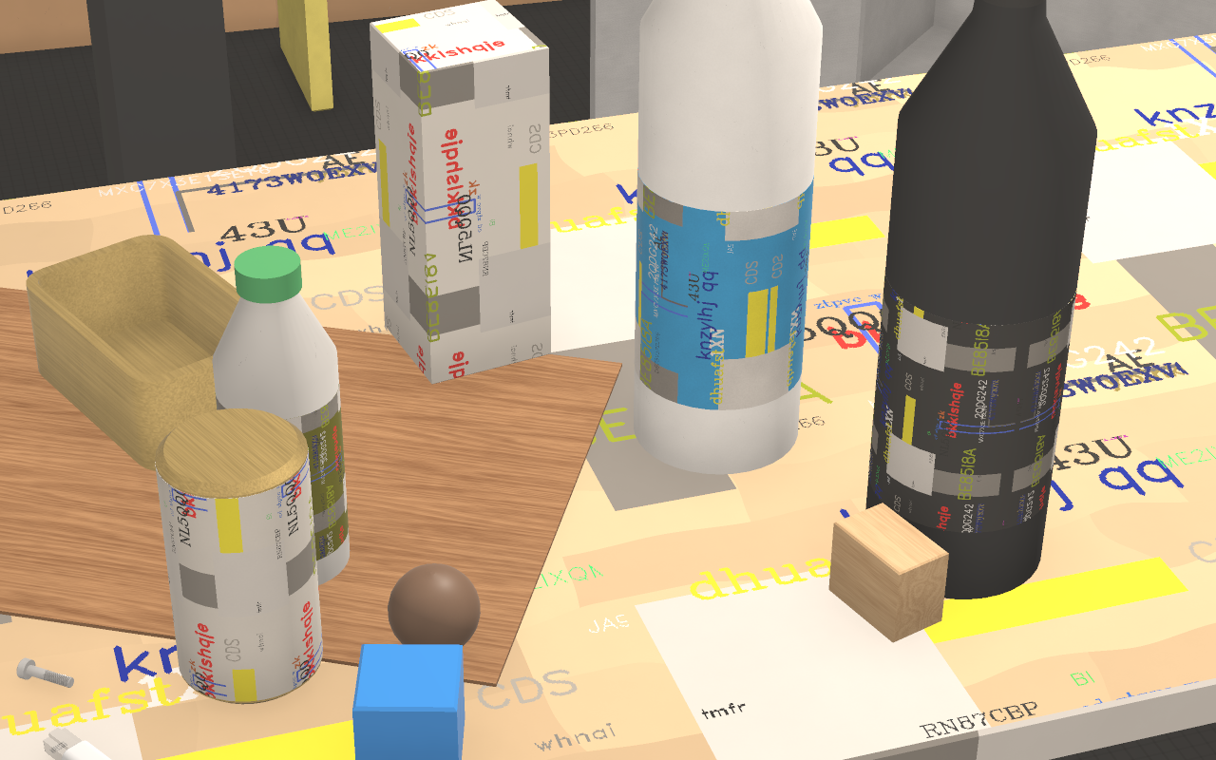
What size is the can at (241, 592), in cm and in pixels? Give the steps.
Actual size ≈ 13.3 cm
Opposite edges: (228, 408), (250, 703)
Size in pixels = √((250 − 228)² + (703 − 408)²) = 296 px
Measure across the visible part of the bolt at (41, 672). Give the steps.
Actual size ≈ 2.8 cm
Opposite edges: (17, 666), (73, 682)
Size in pixels = √((73 − 17)² + (682 − 666)²) = 58 px
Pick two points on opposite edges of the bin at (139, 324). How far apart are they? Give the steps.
Actual size ≈ 10.3 cm
Opposite edges: (69, 401), (198, 260)
Size in pixels = √((198 − 69)² + (401 − 260)²) = 191 px
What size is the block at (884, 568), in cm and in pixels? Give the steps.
Actual size ≈ 6.6 cm
Opposite edges: (833, 526), (941, 615)
Size in pixels = √((941 − 833)² + (615 − 526)²) = 140 px
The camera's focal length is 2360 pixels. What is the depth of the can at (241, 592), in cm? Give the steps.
Distance from the camera = focal length × actual size / size in pixels = 2360 × 13.3 / 296 = 106.0 cm
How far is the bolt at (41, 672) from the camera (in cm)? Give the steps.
Distance from the camera = focal length × actual size / size in pixels = 2360 × 2.8 / 58 = 113.9 cm
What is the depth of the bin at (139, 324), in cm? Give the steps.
Distance from the camera = focal length × actual size / size in pixels = 2360 × 10.3 / 191 = 127.3 cm
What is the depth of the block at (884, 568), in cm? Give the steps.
Distance from the camera = focal length × actual size / size in pixels = 2360 × 6.6 / 140 = 111.3 cm
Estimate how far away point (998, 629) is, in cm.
112.0
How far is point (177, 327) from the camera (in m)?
1.333
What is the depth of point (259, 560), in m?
1.021
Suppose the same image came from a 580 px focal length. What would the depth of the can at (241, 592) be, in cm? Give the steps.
Distance from the camera = focal length × actual size / size in pixels = 580 × 13.3 / 296 = 26.1 cm
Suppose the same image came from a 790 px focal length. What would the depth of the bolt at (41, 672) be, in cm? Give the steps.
Distance from the camera = focal length × actual size / size in pixels = 790 × 2.8 / 58 = 38.1 cm
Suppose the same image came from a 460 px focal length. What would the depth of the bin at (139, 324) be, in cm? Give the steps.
Distance from the camera = focal length × actual size / size in pixels = 460 × 10.3 / 191 = 24.8 cm
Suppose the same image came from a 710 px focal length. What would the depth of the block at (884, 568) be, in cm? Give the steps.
Distance from the camera = focal length × actual size / size in pixels = 710 × 6.6 / 140 = 33.5 cm
